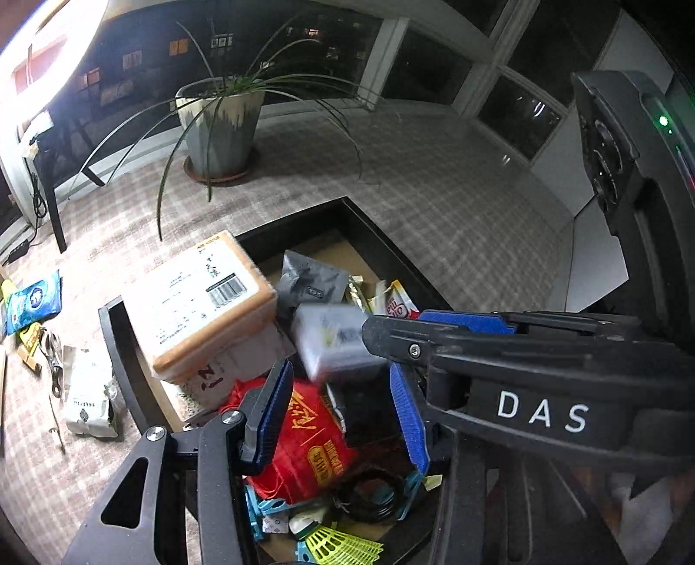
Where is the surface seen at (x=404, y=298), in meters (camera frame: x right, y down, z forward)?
(0.068, 0.004, 0.299)

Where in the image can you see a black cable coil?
[369, 496]

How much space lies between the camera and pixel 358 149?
495 mm

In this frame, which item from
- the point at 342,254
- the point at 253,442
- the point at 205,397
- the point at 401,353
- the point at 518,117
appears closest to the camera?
the point at 253,442

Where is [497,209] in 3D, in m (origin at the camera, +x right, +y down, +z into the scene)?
(0.369, -0.205, 0.543)

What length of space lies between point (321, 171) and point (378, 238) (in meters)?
0.20

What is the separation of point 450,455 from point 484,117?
4.631ft

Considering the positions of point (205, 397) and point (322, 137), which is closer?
point (205, 397)

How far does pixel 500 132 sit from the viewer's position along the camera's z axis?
925 mm

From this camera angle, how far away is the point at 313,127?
1.657 feet

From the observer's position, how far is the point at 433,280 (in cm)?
36.0

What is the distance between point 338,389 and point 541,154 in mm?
1282

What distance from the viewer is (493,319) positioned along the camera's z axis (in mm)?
116

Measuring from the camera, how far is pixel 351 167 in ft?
1.47

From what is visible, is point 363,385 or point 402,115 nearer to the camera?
point 363,385

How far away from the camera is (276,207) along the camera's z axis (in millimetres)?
352

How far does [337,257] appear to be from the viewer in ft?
1.09

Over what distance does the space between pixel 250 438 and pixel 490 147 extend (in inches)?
46.22
